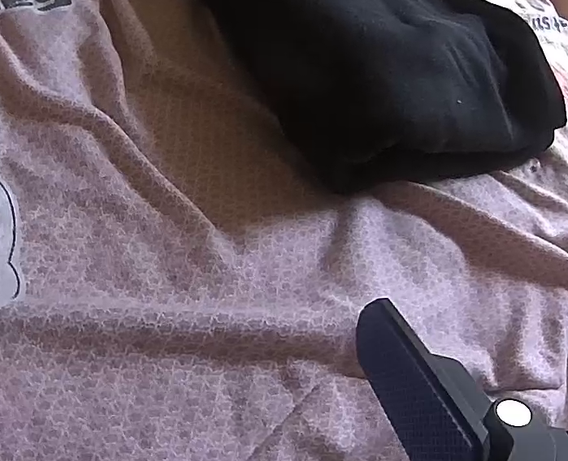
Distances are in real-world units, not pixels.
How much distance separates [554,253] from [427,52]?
0.411 feet

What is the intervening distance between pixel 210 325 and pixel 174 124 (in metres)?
0.092

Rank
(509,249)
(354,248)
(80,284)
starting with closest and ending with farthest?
(80,284) → (354,248) → (509,249)

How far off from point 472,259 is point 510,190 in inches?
2.82

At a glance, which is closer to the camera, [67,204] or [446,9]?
[67,204]

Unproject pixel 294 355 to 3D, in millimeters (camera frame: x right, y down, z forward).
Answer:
(5, 42, 167)

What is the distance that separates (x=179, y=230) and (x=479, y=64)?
6.91 inches

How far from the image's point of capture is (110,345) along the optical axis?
0.145 meters

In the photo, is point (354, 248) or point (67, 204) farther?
point (354, 248)

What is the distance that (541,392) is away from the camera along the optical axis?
203mm

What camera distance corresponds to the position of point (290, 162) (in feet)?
0.720

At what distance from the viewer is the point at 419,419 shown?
0.297 ft

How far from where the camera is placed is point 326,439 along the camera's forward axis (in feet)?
0.513

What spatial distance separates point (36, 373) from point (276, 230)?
0.103 meters

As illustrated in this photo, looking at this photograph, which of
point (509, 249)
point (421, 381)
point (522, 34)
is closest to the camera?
point (421, 381)

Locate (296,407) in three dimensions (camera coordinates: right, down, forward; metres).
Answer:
(0.006, 0.058, 0.158)

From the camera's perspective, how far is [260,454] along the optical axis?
14.6 cm

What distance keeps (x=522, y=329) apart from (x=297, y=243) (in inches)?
4.85

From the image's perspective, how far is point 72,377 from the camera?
0.135 m

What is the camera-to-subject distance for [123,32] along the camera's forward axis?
0.228m

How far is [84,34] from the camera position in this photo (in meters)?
0.217

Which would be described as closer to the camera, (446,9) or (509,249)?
(509,249)

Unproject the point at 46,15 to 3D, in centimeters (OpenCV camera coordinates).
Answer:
(-11.6, -10.9, 21.7)
